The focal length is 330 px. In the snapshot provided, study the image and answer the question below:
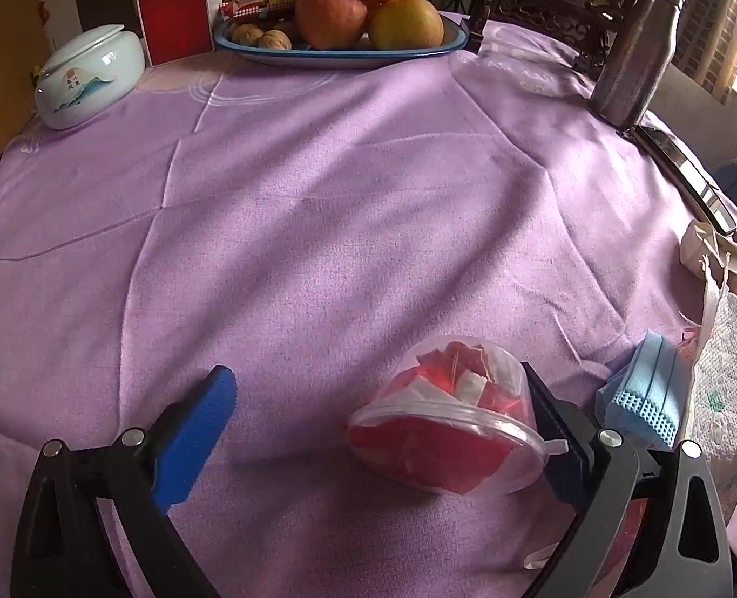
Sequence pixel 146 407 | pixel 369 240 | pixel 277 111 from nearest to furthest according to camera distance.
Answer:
pixel 146 407
pixel 369 240
pixel 277 111

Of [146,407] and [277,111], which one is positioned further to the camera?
[277,111]

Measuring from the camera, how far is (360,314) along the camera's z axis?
13.1 cm

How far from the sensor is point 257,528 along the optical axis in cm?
8.8

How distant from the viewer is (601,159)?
21.0cm

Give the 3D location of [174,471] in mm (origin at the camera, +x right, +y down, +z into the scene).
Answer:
(-49, 44, 65)

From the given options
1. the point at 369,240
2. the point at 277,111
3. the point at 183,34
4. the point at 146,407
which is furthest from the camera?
the point at 183,34

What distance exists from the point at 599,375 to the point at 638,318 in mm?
51

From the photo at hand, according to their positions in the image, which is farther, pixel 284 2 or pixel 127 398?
pixel 284 2

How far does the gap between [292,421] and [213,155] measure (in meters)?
0.162

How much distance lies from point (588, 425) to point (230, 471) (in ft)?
0.367

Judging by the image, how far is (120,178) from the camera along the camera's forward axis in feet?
0.541

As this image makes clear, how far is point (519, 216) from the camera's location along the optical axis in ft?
0.531

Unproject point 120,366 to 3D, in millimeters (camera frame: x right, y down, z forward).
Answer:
(-104, 30, 109)

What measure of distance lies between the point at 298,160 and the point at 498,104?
19.2 centimetres

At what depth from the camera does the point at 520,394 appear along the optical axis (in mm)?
86

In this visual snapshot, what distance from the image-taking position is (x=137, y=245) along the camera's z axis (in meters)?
0.139

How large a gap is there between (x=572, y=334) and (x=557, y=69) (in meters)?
0.441

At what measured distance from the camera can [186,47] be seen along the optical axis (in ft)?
0.896

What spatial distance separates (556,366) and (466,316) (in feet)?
0.154

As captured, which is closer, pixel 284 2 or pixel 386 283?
pixel 386 283

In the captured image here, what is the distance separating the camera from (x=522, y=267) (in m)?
0.146

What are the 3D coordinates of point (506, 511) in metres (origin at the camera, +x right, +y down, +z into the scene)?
(0.049, 0.078, 0.094)
